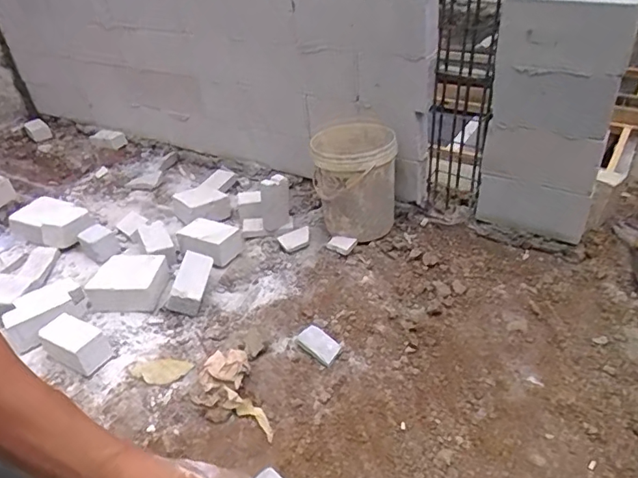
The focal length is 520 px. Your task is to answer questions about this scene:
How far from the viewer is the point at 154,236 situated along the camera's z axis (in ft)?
5.90

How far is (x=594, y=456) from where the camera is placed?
1.18 m

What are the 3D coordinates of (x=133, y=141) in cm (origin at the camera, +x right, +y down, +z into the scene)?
(-89.3, -47.1, 250.9)

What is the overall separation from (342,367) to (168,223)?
3.098 feet

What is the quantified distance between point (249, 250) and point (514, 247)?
36.11 inches

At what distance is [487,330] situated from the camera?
57.99 inches

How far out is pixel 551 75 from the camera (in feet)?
5.09

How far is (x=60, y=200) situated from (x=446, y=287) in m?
1.55

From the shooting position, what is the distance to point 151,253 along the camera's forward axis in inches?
68.21

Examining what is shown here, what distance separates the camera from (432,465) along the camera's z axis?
1196 millimetres

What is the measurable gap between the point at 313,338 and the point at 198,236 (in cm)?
57.6

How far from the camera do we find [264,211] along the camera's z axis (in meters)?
1.94

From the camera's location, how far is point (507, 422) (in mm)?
1278

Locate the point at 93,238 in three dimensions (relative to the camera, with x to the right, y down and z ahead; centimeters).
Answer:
(-78.3, -0.1, 180.7)

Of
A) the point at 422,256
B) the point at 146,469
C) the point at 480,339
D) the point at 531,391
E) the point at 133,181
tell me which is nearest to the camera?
the point at 146,469

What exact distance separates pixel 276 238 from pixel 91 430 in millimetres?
1456

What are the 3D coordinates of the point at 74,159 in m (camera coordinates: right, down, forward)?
(-1.160, -0.378, 2.471)

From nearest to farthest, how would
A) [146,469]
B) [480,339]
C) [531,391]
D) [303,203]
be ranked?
[146,469]
[531,391]
[480,339]
[303,203]

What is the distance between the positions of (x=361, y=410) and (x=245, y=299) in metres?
0.54

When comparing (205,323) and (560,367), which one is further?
(205,323)

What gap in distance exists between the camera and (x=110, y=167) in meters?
2.39

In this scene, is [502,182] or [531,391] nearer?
[531,391]

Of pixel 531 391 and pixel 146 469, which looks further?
pixel 531 391
